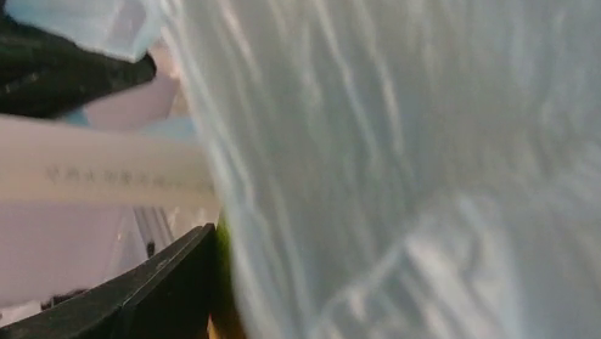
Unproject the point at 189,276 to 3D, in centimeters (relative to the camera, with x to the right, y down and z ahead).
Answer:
(-2.6, 2.5, 12.6)

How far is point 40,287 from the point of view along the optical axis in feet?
2.869

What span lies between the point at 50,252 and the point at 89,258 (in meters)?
0.061

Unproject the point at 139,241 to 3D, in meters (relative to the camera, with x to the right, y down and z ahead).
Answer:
(-0.234, 0.105, 0.791)

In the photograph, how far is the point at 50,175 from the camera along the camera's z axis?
16.9 cm

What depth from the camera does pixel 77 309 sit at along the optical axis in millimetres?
95

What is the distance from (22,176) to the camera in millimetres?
165

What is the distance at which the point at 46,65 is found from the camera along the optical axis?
23.6cm

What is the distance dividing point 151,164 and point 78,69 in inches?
3.26

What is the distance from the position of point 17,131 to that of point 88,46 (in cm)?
7.1

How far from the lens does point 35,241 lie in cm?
83.3

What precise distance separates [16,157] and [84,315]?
0.308ft

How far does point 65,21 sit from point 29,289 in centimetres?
77.0

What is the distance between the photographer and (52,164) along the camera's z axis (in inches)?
6.67

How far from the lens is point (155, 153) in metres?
0.188

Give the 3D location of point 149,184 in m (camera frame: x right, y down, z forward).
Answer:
(-0.052, 0.005, 0.186)

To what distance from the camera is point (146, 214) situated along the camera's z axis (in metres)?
0.776
